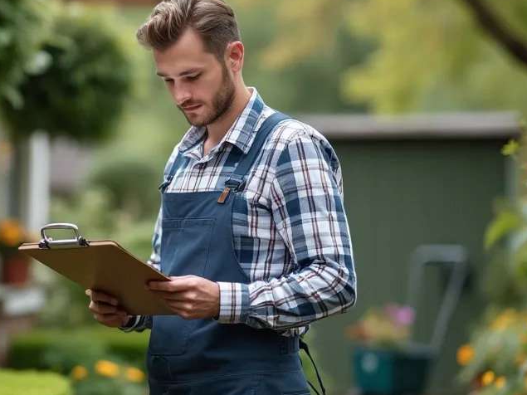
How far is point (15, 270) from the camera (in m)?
7.46
